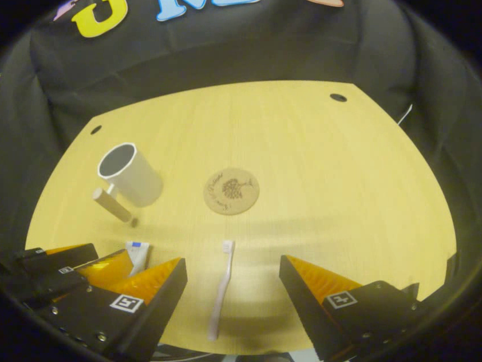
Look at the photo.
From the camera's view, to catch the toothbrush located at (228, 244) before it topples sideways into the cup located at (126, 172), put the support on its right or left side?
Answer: Left
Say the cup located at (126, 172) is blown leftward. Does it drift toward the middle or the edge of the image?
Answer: The edge
